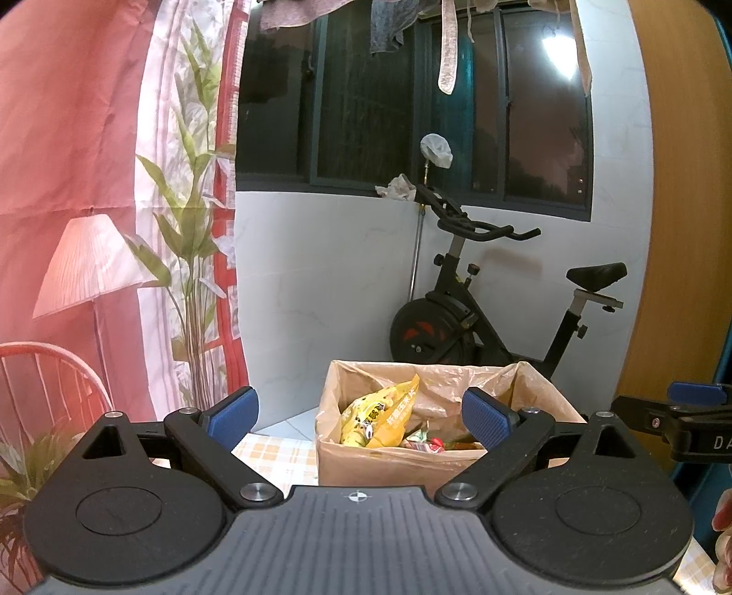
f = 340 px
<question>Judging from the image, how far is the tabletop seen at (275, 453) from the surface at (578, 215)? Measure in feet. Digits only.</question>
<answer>4.8</answer>
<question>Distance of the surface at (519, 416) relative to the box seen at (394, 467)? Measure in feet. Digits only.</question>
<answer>0.7</answer>
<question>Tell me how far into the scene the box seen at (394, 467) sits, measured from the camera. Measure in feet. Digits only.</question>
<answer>0.9</answer>
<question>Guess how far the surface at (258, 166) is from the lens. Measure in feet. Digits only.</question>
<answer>4.2</answer>
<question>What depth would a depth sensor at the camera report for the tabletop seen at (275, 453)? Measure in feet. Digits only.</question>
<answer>1.9</answer>
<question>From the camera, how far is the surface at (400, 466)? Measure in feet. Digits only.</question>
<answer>0.9</answer>
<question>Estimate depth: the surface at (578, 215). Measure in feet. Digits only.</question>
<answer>4.1</answer>
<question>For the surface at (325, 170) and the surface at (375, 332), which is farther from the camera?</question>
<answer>surface at (375, 332)</answer>
